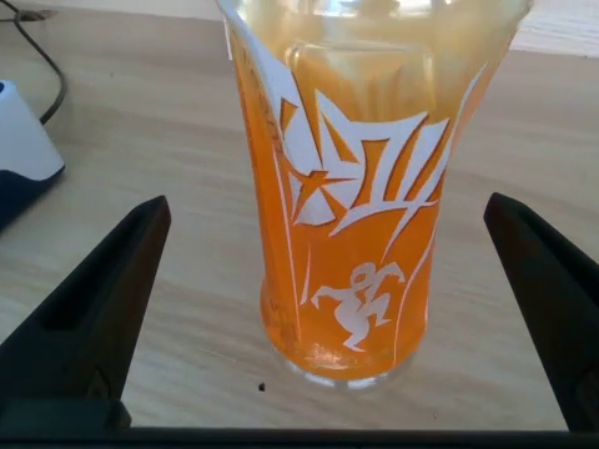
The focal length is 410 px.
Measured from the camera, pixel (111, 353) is 82 mm away.
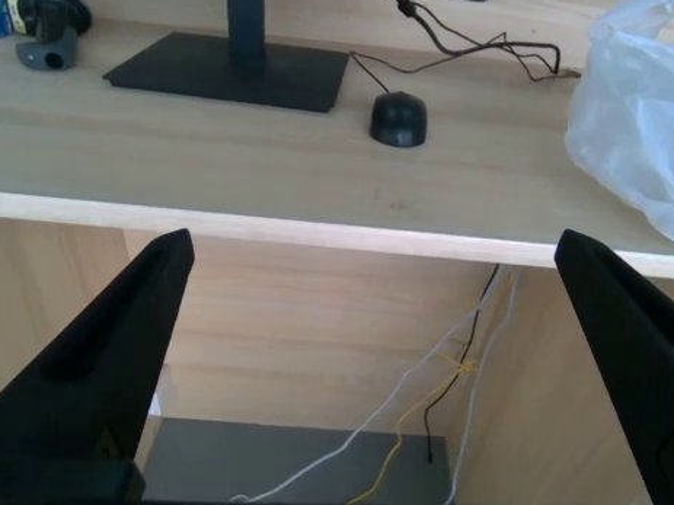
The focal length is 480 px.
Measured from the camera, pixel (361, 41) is 737 mm away.
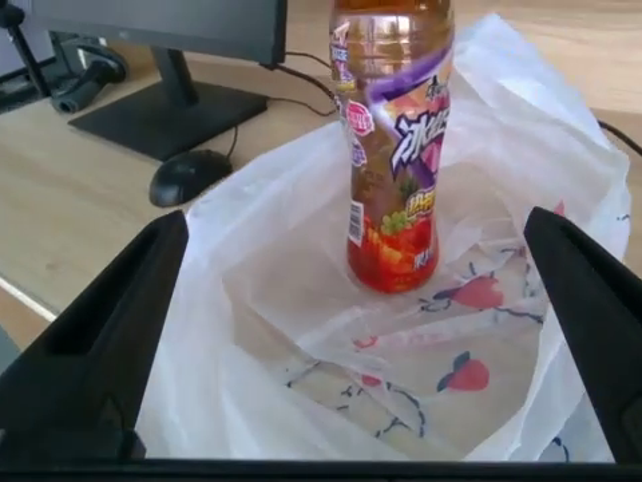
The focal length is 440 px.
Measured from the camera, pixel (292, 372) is 234 mm away.
